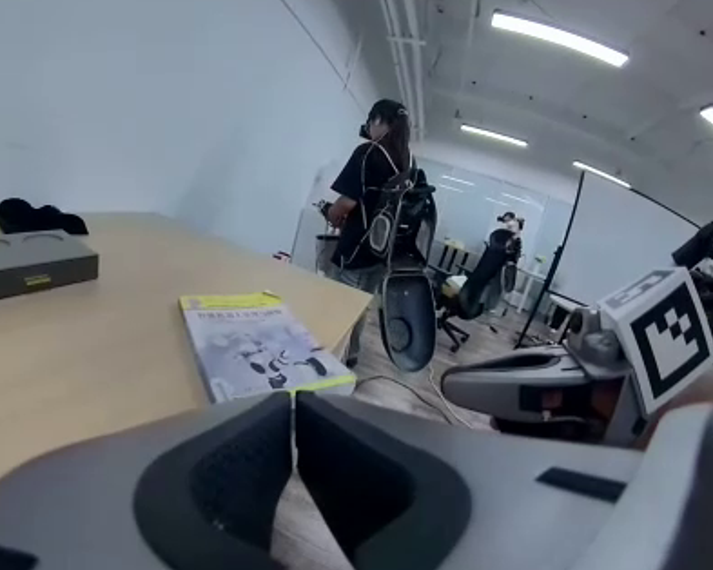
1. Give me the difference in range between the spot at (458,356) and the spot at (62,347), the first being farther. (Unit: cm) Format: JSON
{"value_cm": 225}
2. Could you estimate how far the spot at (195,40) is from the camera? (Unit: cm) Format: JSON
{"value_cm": 77}
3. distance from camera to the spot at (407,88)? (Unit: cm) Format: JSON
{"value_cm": 327}
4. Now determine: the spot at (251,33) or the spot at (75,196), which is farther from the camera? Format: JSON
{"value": "spot at (251,33)"}
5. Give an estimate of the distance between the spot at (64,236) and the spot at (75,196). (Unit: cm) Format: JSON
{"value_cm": 50}
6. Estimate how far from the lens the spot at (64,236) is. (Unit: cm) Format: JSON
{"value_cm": 34}
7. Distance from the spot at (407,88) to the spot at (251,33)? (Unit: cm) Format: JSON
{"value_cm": 288}
